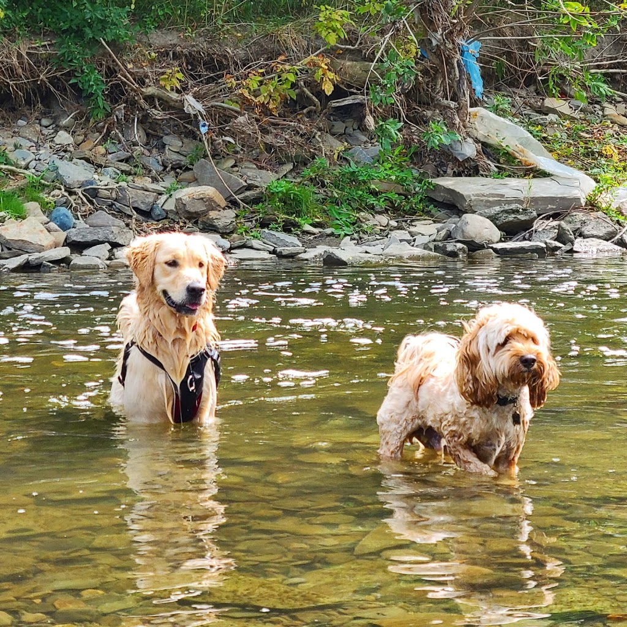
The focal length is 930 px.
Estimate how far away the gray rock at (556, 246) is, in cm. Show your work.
Edge pixels: (544, 243), (565, 246)
Actual size ~ 34.8 cm
Apparent size = sqrt((565 - 544)**2 + (246 - 243)**2) = 21 px
Distance from the camera = focal length * actual size / apparent size = 930 * 34.8 / 21 = 1541.1 cm
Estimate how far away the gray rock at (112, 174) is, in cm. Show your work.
Edge pixels: (101, 168), (119, 176)
Actual size ~ 36.4 cm
Apparent size = sqrt((119 - 101)**2 + (176 - 168)**2) = 20 px
Distance from the camera = focal length * actual size / apparent size = 930 * 36.4 / 20 = 1692.6 cm
